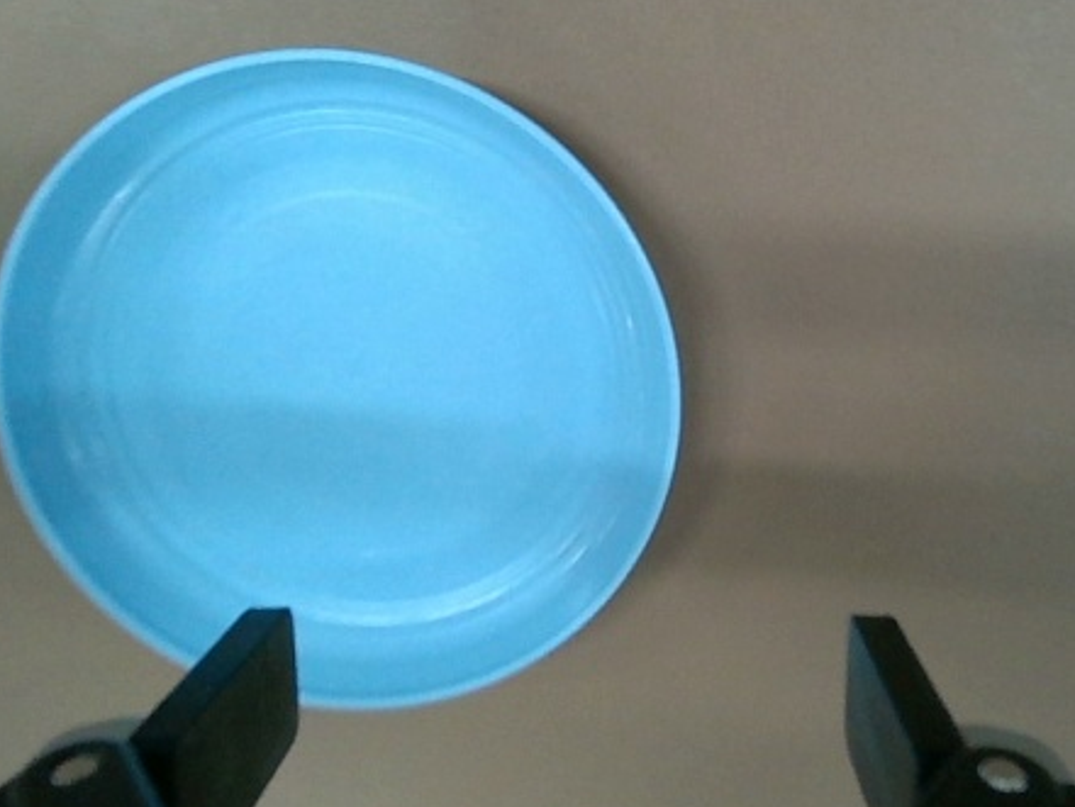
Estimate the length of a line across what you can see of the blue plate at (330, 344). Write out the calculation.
Physical span ≈ 19.9 cm
Opposite edges: (3, 270), (668, 480)
Span in pixels = √((668 - 3)² + (480 - 270)²) = 697 px
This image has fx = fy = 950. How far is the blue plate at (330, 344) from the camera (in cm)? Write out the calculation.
Depth = focal length · physical span / span in pixels = 950 · 19.9 / 697 = 27.1 cm
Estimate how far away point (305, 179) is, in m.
0.276
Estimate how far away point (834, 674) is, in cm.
31.3
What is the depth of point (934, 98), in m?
0.275
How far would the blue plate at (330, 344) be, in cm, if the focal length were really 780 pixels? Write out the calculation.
Depth = focal length · physical span / span in pixels = 780 · 19.9 / 697 = 22.3 cm
